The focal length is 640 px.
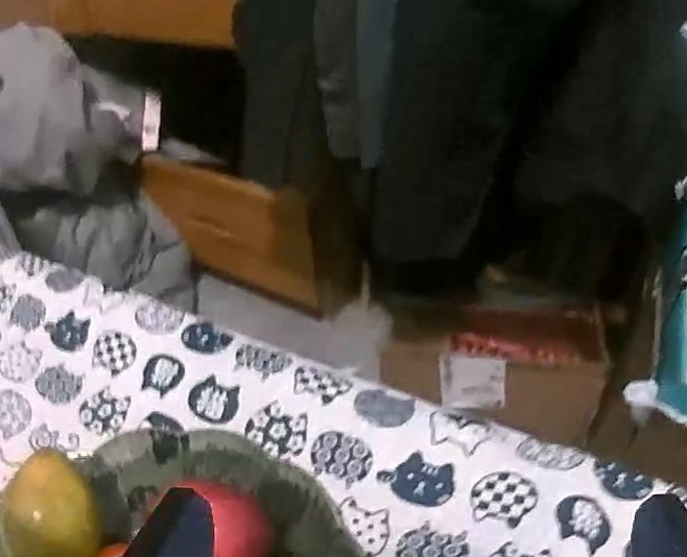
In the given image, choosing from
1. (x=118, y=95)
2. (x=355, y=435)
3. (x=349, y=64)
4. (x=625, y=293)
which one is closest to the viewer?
(x=355, y=435)

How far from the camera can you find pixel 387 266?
2.899ft

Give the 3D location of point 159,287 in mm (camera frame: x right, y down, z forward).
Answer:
(-288, 10, 979)

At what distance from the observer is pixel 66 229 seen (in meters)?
0.866

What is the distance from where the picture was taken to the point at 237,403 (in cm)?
42.4

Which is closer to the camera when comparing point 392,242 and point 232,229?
point 392,242

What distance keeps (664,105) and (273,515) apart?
441mm

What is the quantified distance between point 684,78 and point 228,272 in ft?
2.451

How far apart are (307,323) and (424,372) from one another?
0.971 feet

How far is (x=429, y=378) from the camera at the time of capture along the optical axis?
0.736 m

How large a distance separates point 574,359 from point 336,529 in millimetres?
494

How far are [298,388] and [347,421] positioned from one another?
0.043 meters

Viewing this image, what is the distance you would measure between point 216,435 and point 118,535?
9.4cm

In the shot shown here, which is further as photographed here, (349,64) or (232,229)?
(232,229)

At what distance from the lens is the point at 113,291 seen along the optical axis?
511mm

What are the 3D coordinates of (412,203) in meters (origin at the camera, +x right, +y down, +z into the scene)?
(0.061, -0.067, 0.572)

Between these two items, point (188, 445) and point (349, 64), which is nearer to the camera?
point (188, 445)

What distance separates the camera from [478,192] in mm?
575

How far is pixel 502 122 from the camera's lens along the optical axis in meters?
0.537

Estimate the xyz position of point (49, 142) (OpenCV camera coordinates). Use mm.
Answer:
(-385, -181, 767)

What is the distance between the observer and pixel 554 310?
2.597 ft

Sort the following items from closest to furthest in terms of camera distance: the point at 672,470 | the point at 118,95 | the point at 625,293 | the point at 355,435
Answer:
the point at 355,435 < the point at 672,470 < the point at 625,293 < the point at 118,95

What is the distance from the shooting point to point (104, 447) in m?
0.374
